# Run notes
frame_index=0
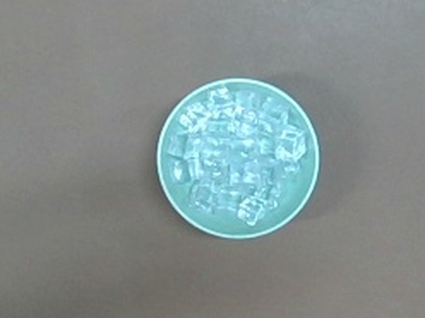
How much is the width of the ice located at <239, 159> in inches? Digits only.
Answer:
4.3
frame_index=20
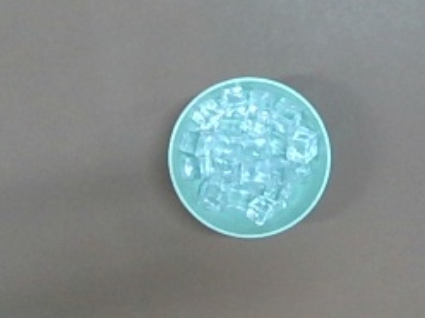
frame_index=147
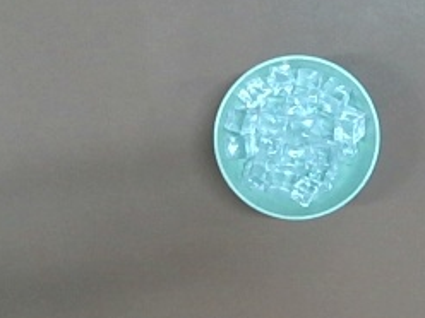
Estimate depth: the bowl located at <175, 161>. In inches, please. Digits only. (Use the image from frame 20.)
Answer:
21.8
